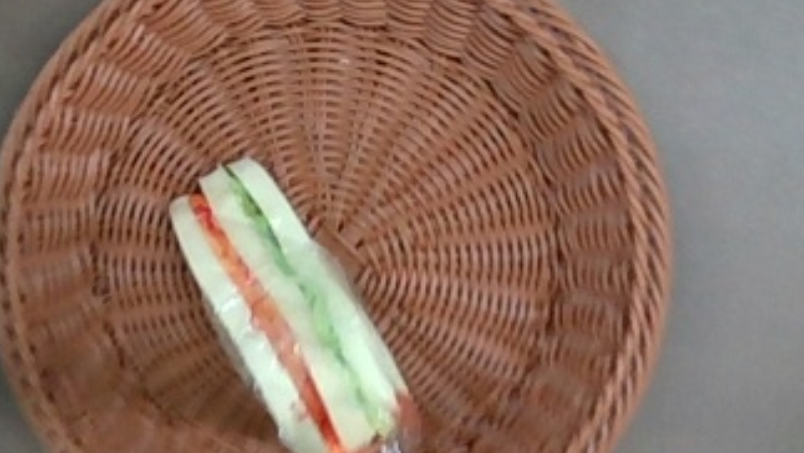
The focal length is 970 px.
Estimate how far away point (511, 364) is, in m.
0.46
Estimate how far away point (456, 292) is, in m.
0.46
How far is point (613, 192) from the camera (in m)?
0.41
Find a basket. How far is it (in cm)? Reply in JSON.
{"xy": [451, 135], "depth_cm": 44.2}
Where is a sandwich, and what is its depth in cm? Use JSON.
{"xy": [307, 347], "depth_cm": 37.7}
